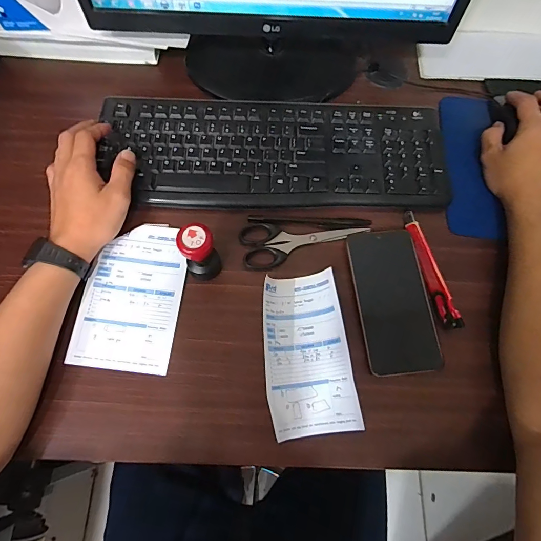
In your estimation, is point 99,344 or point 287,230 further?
point 287,230

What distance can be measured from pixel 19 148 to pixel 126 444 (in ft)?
1.280

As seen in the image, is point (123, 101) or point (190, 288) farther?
point (123, 101)

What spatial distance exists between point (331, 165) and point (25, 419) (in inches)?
16.48

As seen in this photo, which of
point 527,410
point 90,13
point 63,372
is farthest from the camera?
point 90,13

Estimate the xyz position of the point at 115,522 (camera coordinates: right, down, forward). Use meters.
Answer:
(-0.220, 0.357, 0.507)

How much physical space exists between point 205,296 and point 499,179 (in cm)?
37.7

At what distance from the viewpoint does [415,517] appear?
0.999m

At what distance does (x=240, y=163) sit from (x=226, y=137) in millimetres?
43

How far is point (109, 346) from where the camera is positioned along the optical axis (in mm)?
379

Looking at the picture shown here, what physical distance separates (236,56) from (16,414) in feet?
1.674

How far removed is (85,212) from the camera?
37.0 centimetres

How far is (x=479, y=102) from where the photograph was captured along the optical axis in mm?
499

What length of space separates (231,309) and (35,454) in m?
0.232

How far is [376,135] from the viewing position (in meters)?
0.459

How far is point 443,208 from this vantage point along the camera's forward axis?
1.445 ft

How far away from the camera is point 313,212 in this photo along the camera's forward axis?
1.410ft

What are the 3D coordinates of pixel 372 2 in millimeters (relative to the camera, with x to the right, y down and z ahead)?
(114, -299, 399)

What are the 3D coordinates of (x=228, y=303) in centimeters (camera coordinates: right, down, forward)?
(-4.7, 3.6, 40.0)

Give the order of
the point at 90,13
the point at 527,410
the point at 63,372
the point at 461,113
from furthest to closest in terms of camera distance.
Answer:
the point at 461,113 → the point at 90,13 → the point at 63,372 → the point at 527,410

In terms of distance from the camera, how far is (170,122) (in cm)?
45.7

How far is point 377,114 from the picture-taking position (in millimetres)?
472

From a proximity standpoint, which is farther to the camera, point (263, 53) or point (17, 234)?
point (263, 53)
